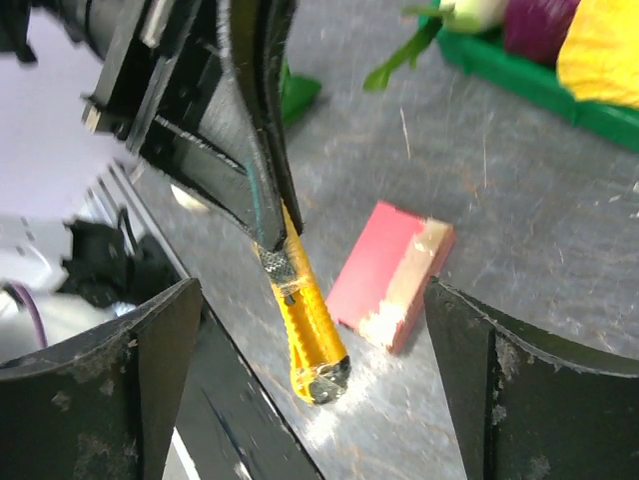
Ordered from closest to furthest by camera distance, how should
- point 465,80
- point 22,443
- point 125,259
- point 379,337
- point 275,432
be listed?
point 22,443 < point 379,337 < point 275,432 < point 465,80 < point 125,259

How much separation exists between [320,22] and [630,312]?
523 mm

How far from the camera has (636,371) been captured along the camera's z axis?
6.4 cm

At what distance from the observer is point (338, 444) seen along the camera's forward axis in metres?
0.363

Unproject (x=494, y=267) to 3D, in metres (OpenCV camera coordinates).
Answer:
(0.159, 0.024, 0.350)

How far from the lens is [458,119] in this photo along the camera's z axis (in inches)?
16.30

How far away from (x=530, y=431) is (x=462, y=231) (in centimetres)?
31.4

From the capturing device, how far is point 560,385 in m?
0.068

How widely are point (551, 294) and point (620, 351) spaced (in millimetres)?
60

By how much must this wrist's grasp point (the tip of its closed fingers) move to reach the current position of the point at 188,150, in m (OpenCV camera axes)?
(-0.058, -0.060, 0.031)

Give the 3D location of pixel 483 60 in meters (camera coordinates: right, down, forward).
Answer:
(0.156, -0.169, 0.363)

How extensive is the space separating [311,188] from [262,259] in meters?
0.306

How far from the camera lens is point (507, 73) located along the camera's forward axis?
14.13 inches

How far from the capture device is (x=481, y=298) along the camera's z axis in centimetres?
34.6

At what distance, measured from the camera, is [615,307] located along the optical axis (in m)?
0.299

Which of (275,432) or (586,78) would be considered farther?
(275,432)

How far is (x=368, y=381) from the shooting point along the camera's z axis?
0.369 m

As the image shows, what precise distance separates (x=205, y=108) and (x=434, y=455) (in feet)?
1.045

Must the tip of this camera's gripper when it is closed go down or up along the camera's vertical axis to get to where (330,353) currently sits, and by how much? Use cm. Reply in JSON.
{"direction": "down", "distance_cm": 3.4}

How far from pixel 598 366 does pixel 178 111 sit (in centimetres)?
17.5

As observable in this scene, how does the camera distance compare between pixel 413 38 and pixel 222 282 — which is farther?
pixel 222 282

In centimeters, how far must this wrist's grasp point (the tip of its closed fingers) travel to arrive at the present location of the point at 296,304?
3.3

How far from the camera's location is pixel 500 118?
0.392 m

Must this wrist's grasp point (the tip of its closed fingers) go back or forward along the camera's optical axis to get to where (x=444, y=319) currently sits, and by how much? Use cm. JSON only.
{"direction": "back", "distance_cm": 2.2}

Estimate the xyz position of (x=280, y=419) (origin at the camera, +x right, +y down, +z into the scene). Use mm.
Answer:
(-39, 183, 398)

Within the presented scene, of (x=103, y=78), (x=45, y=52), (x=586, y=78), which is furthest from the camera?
(x=45, y=52)
